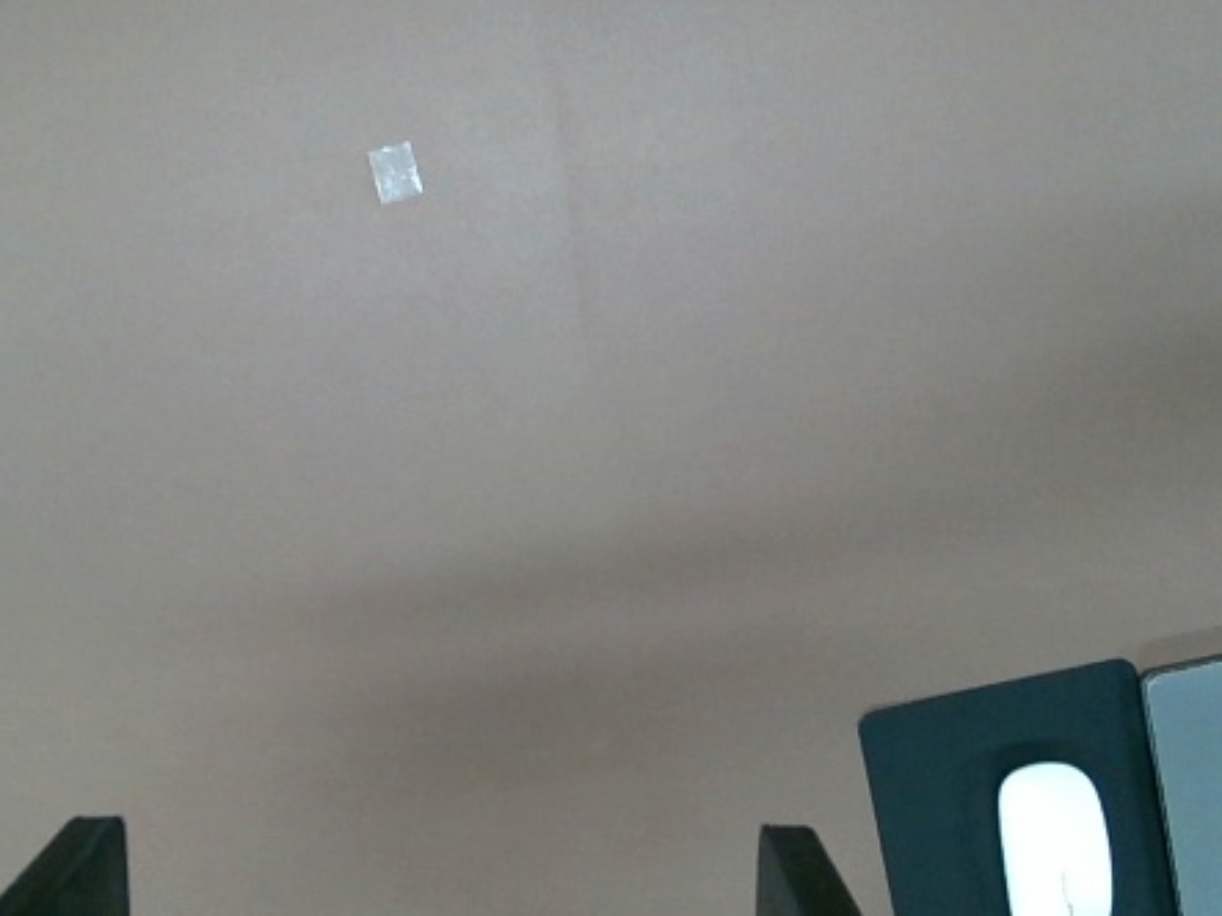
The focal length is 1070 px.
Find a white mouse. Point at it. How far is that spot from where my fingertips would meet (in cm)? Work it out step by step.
Where the fingertips would meet: pixel (446, 846), depth ≈ 16.4 cm
White mouse: pixel (1052, 818), depth ≈ 61.7 cm
Ahead = object depth - fingertip depth = 61.7 - 16.4 = 45.3 cm
Right of the fingertips ≈ 32.3 cm
Down from the fingertips ≈ 15.6 cm
Straight-line distance = √(ahead² + right² + down²) = √(45.3² + 32.3² + 15.6²) = 57.8 cm
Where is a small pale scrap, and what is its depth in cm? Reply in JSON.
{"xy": [398, 175], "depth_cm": 59.6}
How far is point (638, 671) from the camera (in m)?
0.62
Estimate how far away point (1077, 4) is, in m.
0.57
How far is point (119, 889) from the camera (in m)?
0.15
